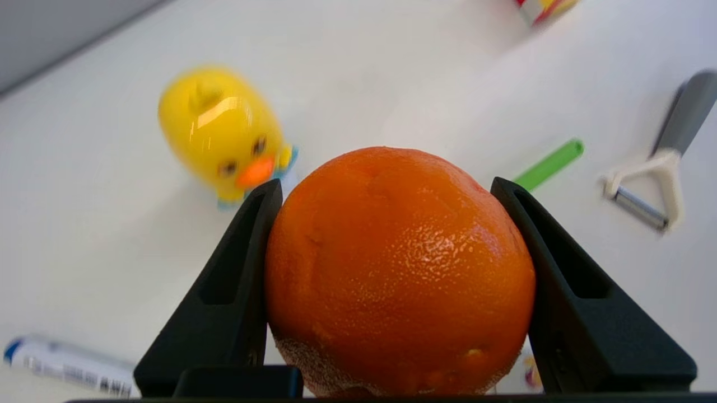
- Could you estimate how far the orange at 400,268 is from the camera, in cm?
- 6.9cm
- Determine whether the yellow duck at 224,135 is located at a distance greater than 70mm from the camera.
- Yep
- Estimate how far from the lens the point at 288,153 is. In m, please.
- 0.221m
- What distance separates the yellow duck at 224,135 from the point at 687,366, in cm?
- 16.1cm
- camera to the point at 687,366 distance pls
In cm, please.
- 6.2cm
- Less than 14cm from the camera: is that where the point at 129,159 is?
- Nope
